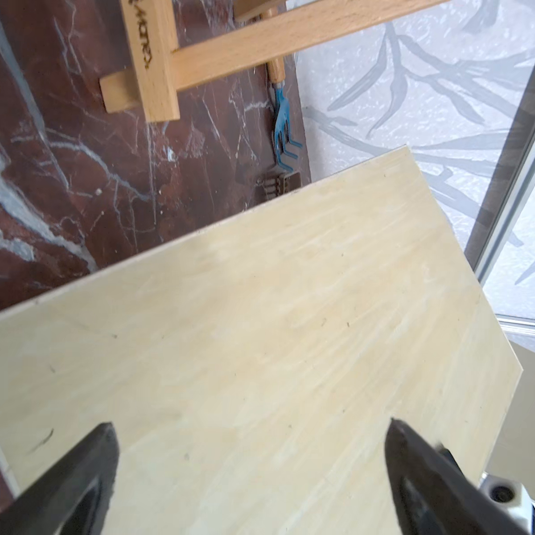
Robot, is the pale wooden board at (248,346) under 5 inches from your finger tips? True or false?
True.

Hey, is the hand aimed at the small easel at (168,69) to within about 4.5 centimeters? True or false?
False.

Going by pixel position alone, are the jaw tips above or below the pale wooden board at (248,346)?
Below.

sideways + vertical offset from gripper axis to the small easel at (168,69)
Left: 4.4 centimeters; up: 10.4 centimeters.

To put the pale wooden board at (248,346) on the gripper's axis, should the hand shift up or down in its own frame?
Down.

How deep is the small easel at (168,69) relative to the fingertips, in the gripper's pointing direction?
13.0 centimeters.

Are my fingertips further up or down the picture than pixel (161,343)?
Down.

